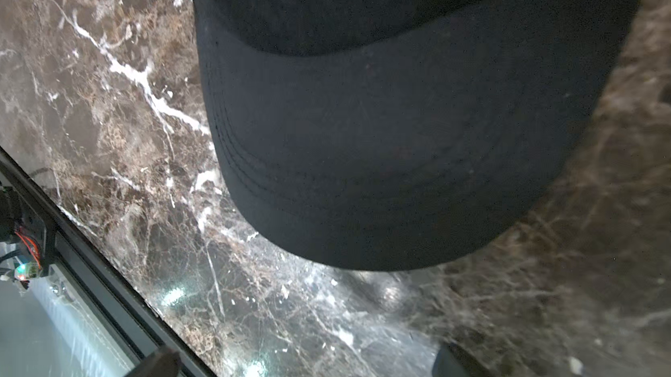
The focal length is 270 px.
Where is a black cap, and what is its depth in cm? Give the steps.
Location: (337, 102)
Edges: (208, 118), (587, 118)
Span in pixels = 587 − 208 = 379 px
Physical span ≈ 16.9 cm
Distance = focal length × physical span ÷ span in pixels = 270 × 16.9 ÷ 379 = 12.0 cm
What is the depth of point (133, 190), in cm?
22.9
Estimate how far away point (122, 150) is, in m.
0.233
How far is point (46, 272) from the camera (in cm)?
32.2
